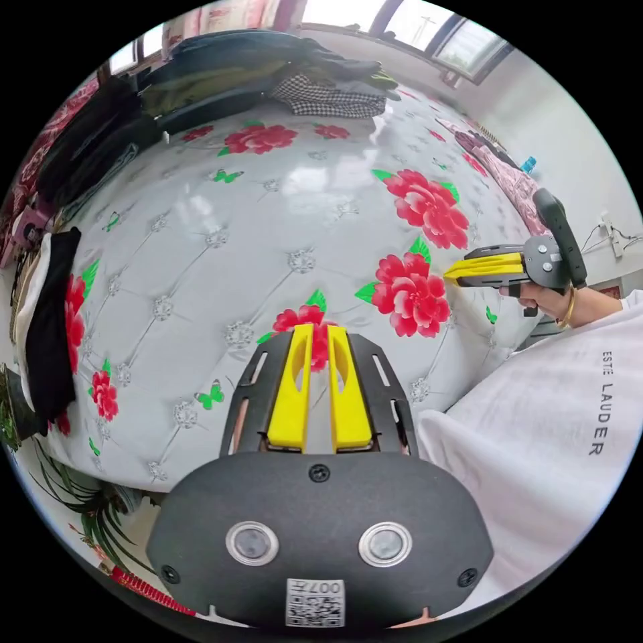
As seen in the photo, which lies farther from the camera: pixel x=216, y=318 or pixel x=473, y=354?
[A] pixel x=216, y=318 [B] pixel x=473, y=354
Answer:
[B]
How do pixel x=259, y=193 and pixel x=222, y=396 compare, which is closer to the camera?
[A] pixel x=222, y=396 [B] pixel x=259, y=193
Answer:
[A]
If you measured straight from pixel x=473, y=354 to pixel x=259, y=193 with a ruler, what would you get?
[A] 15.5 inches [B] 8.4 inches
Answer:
[A]
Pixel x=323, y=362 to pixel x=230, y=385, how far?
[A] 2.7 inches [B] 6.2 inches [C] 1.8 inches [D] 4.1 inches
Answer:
[D]
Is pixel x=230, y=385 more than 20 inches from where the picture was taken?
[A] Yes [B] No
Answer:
[B]
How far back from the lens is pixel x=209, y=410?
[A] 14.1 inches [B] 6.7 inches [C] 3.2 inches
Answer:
[B]
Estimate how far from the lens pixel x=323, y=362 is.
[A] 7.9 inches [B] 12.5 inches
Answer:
[A]
